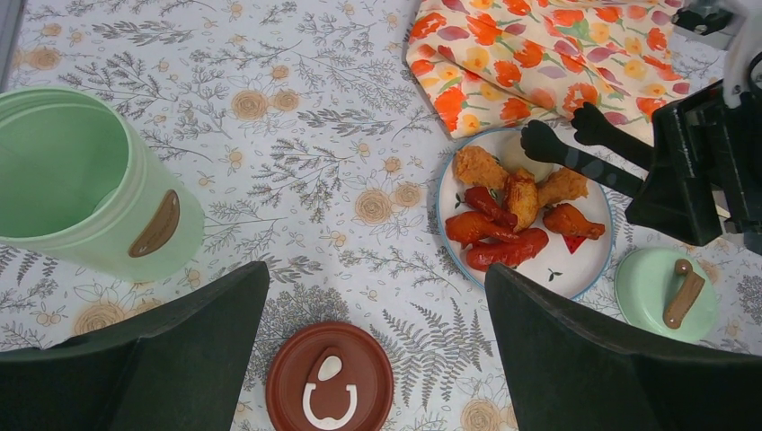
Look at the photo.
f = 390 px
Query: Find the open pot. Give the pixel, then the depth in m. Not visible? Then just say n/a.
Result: (81, 247), 0.24 metres
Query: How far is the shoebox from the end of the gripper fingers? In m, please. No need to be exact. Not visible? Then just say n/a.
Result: n/a
